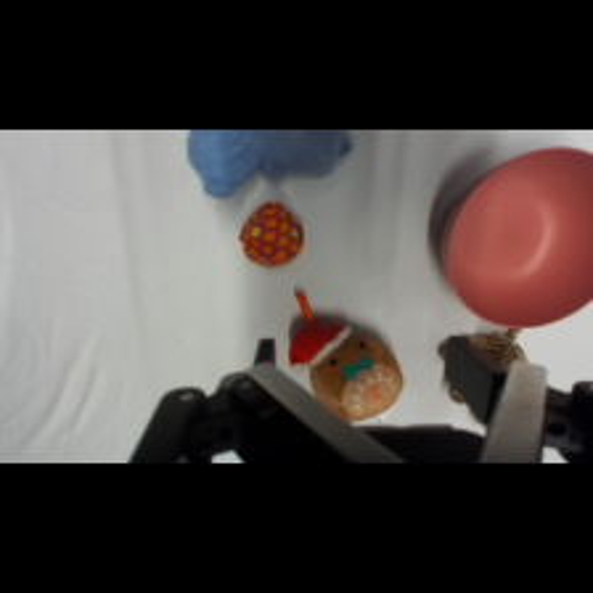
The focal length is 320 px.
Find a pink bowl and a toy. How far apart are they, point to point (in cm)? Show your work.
Pink bowl: pixel (520, 252), depth: about 36.2 cm
Toy: pixel (356, 374), depth: about 33.8 cm
Difference across the image: about 23.2 cm
Depth difference = 36.2 - 33.8 = 2.4 cm
Total distance = sqrt(difference across the image^2 + depth difference^2) = sqrt(23.2^2 + 2.4^2) = 23.3 cm
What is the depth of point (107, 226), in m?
0.369
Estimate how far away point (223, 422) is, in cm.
9.9
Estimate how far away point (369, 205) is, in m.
0.359
